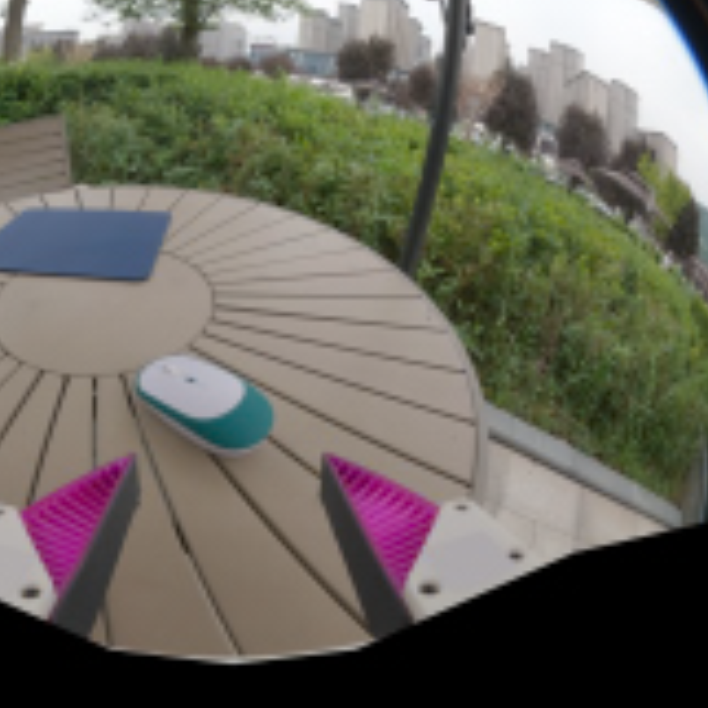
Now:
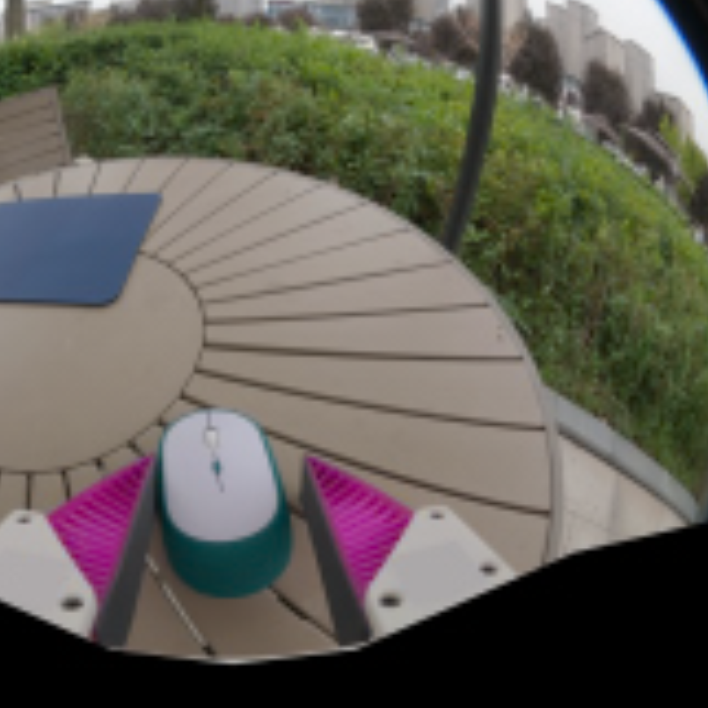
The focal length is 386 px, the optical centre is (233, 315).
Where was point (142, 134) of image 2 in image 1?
[127, 170]
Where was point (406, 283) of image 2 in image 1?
[358, 281]
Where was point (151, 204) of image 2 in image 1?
[164, 219]
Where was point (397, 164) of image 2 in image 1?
[362, 208]
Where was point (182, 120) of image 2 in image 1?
[164, 160]
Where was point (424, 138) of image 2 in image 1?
[388, 185]
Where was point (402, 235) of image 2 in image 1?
[357, 252]
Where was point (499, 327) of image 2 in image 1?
[429, 311]
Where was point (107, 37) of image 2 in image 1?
[98, 72]
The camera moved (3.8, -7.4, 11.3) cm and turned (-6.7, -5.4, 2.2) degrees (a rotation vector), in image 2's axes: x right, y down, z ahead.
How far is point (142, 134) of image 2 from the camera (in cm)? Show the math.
In image 1: (127, 170)
Lens distortion: too large to triangulate
Depth by eye ≈ 212.9 cm
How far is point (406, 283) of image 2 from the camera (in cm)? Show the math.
In image 1: (358, 281)
Lens distortion: too large to triangulate
Depth by eye ≈ 32.9 cm
